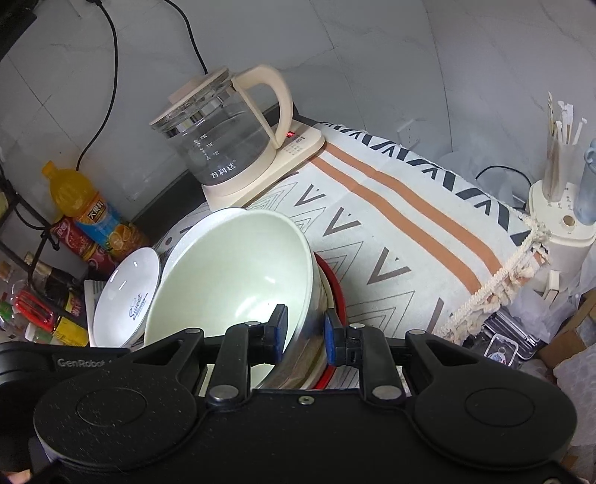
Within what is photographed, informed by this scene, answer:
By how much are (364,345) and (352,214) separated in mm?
247

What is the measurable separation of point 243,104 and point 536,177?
0.878 metres

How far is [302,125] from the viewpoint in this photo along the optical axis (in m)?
0.462

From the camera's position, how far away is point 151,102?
41.2 centimetres

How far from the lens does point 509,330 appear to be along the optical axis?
1.745ft

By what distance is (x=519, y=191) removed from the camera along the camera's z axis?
0.729 metres

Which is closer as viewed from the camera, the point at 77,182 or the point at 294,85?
the point at 77,182

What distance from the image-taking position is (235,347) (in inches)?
3.07

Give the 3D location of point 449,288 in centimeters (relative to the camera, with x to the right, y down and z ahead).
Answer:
(13.1, 3.9, 22.7)

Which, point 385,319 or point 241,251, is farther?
point 385,319

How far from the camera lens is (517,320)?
515 millimetres

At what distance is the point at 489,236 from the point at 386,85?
1.951 feet

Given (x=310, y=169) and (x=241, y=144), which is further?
(x=310, y=169)

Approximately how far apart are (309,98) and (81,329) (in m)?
0.673

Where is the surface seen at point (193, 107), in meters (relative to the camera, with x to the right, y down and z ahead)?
(-0.147, -0.180, 0.311)

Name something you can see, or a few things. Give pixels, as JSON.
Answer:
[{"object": "glass kettle", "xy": [220, 145]}]

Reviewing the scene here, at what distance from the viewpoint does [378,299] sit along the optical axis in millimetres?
250

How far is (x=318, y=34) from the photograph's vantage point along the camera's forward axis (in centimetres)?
48.4
